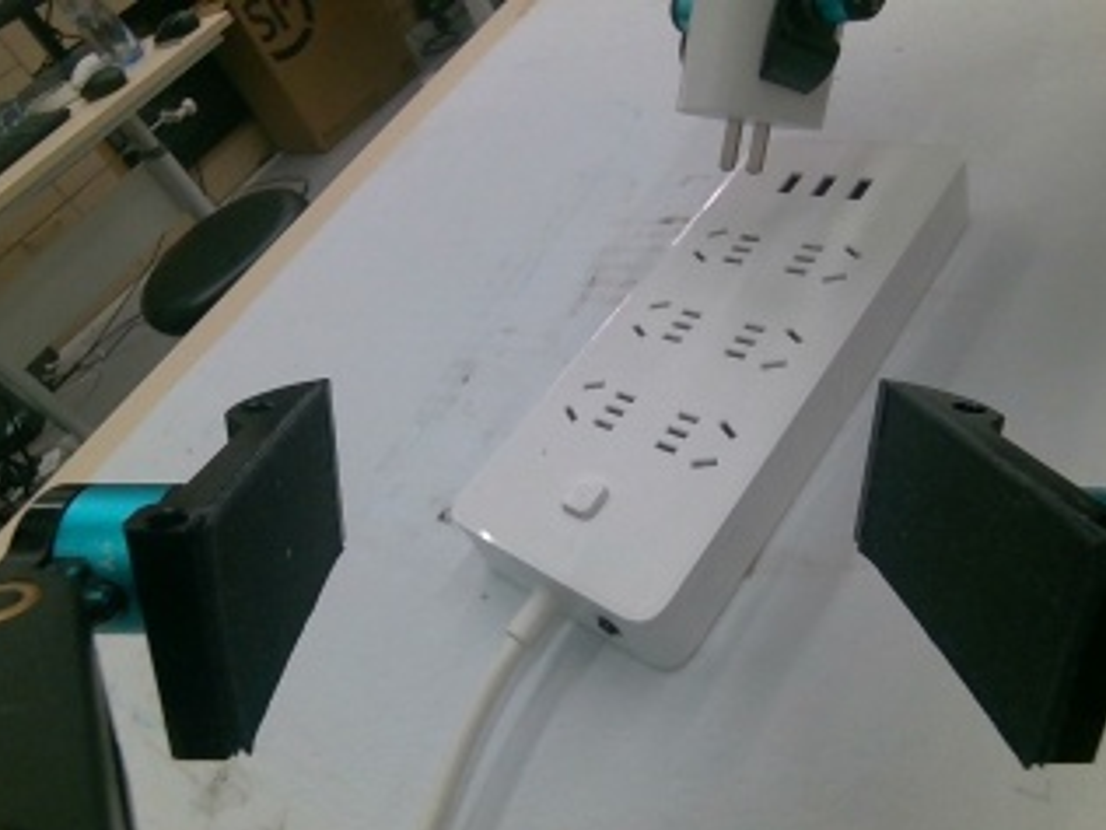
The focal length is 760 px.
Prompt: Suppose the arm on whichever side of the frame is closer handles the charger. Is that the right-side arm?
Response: Yes.

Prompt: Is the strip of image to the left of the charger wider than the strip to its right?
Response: Yes.

